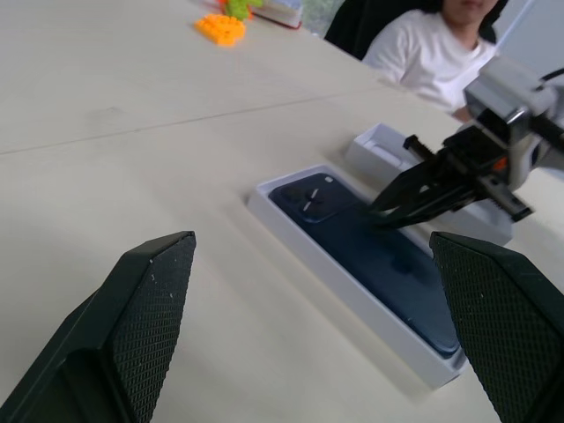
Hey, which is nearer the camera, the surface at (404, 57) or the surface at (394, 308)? The surface at (394, 308).
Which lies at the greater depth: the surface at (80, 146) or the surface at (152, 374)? The surface at (80, 146).
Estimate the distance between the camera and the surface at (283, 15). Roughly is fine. 0.67 m.
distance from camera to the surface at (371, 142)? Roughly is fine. 0.41 m.
